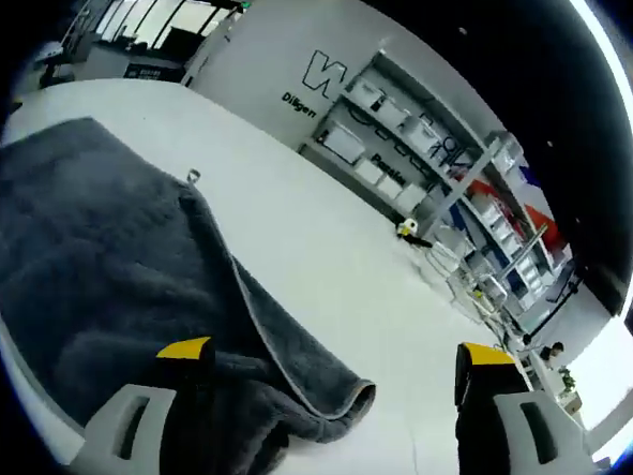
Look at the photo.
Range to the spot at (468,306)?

70.8 centimetres

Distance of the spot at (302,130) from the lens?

245.7 centimetres

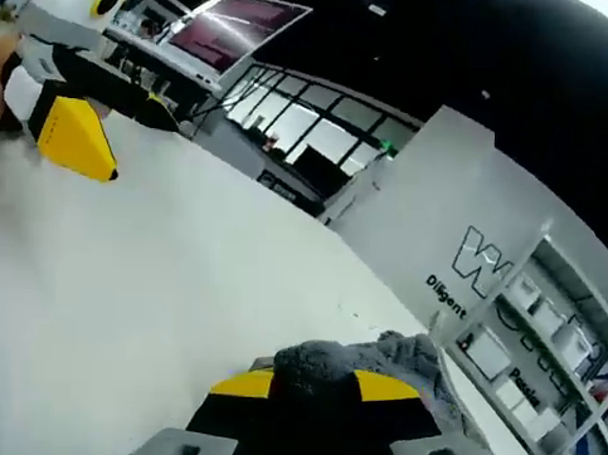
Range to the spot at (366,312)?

42.1 centimetres

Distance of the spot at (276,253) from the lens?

38.0 centimetres

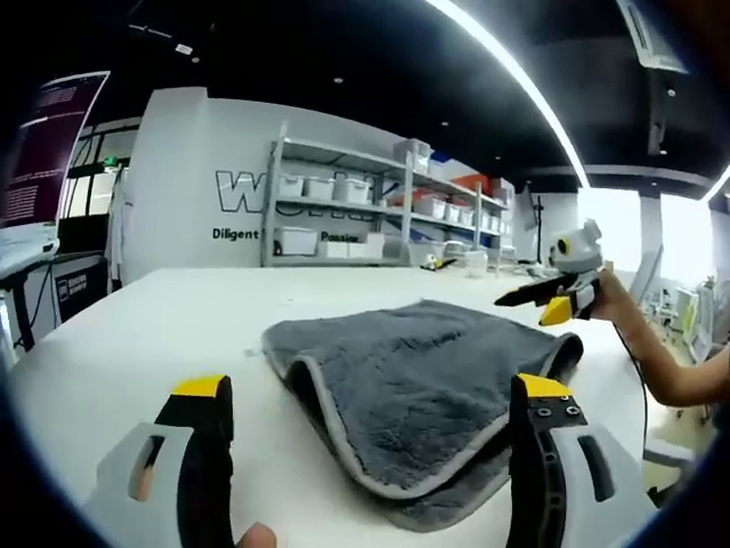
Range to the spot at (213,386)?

7.9 centimetres

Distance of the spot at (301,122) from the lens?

251.7 centimetres

